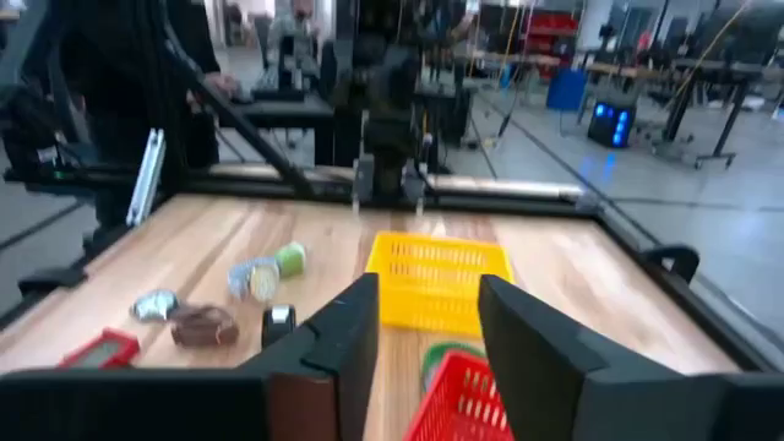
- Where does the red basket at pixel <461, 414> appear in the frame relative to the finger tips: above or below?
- The red basket at pixel <461, 414> appears below the finger tips in the frame.
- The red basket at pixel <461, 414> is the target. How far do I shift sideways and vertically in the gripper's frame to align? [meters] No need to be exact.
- Shift 0.04 meters to the right and 0.20 meters down.
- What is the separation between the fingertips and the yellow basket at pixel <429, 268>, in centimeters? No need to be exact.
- 38 centimeters, roughly.
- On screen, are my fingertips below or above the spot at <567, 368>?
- In the frame, the fingertips are above the spot at <567, 368>.
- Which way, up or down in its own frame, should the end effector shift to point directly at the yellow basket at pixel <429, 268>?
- It's down in the gripper's frame.
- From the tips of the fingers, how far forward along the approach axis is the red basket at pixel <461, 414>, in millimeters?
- Approx. 144 millimeters.
